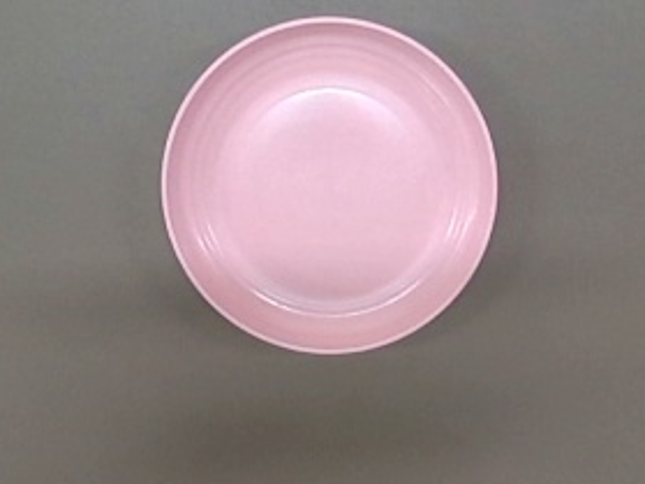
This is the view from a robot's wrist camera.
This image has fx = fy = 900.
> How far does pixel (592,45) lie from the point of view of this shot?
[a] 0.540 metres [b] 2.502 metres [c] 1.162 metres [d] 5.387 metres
a
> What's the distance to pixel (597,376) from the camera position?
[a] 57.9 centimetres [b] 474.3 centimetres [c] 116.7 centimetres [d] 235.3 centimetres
a
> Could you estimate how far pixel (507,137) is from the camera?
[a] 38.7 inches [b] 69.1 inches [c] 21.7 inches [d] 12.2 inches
c
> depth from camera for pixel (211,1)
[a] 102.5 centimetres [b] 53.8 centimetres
b
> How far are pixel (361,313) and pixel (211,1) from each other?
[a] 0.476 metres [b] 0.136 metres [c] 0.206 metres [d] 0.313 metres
c
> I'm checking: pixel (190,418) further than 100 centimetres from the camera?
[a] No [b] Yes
a
